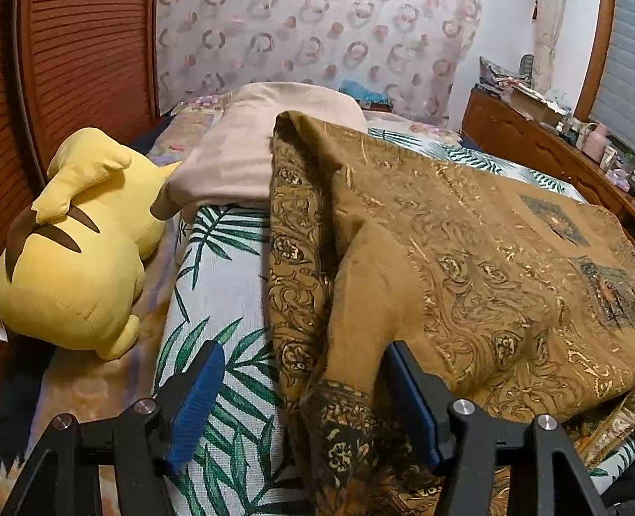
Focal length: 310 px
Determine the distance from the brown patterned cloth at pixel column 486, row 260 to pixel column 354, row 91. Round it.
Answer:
About 194 cm
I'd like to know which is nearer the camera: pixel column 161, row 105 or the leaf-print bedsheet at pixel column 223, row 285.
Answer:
The leaf-print bedsheet at pixel column 223, row 285
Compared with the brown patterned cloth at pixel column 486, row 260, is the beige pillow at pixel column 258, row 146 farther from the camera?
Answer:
Yep
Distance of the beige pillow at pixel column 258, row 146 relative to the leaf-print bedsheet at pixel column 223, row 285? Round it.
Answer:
About 14 cm
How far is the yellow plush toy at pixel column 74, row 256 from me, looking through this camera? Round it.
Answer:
About 29 cm
